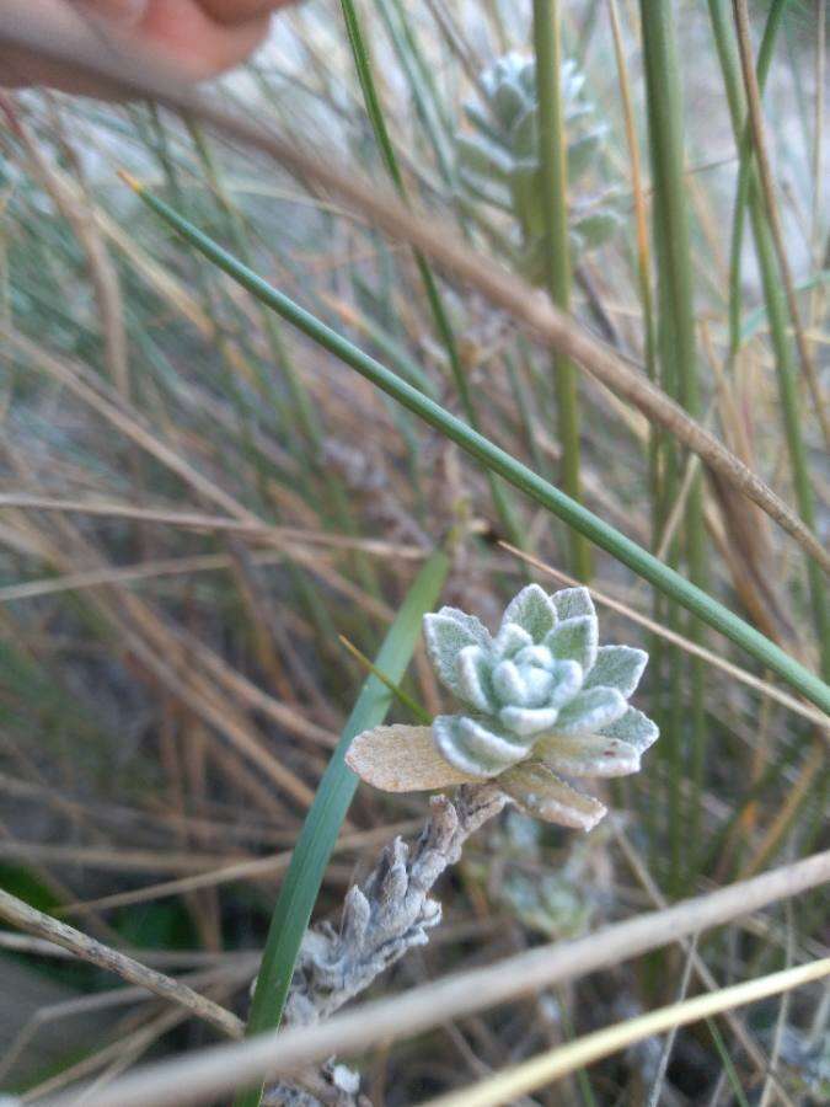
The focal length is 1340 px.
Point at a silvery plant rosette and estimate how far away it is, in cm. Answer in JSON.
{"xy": [521, 710], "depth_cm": 12.7}
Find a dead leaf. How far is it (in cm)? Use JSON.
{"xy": [402, 760], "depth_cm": 13.3}
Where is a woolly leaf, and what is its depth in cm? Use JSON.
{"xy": [588, 755], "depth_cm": 13.0}
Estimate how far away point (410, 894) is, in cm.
13.5
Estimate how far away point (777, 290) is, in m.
0.184
